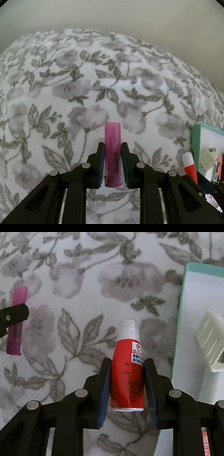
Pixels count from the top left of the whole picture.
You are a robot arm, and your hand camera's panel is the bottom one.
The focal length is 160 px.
What gripper opening do I need for the small red bottle @ [127, 371]? 0.9 in, roughly.
Estimate, in the real 3D scene, the distance from the small red bottle @ [127, 371] to the teal-rimmed box @ [178, 324]. My estimate is 2.3 in.
